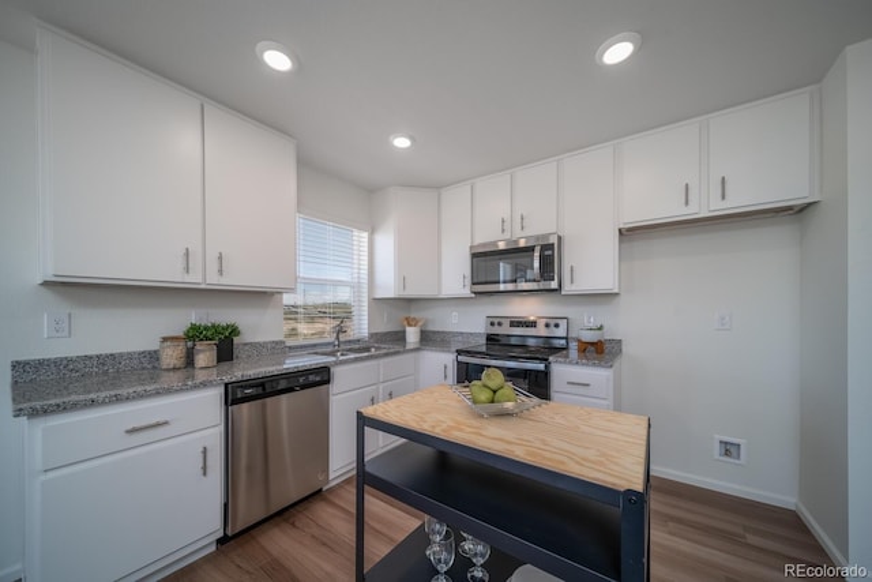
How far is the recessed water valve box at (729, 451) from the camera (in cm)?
227.5
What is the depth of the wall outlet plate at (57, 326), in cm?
164.5
